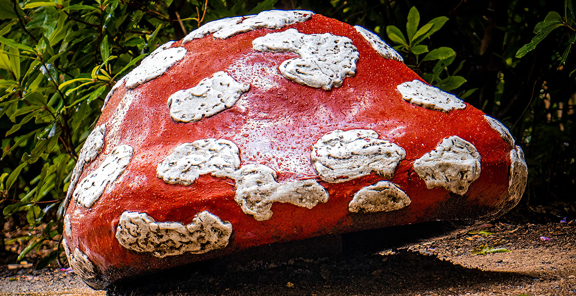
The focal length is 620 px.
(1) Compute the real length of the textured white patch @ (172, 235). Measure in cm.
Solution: 19.1 centimeters or so.
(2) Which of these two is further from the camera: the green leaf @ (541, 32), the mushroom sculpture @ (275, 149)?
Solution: The green leaf is further.
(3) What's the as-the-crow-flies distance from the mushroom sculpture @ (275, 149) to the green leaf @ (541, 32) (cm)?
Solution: They're about 66.2 centimeters apart.
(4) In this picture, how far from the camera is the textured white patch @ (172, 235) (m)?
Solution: Maybe 1.036 meters.
